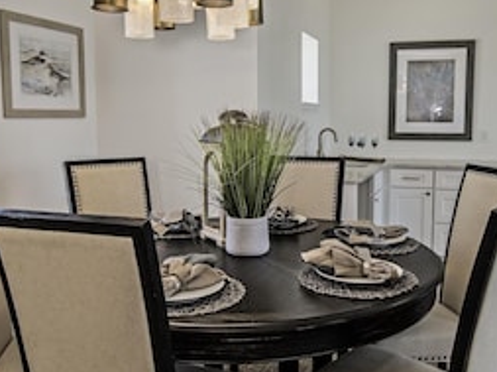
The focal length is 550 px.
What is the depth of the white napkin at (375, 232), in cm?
216.0
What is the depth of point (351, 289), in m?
1.551
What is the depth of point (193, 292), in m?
1.427
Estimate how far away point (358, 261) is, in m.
1.646
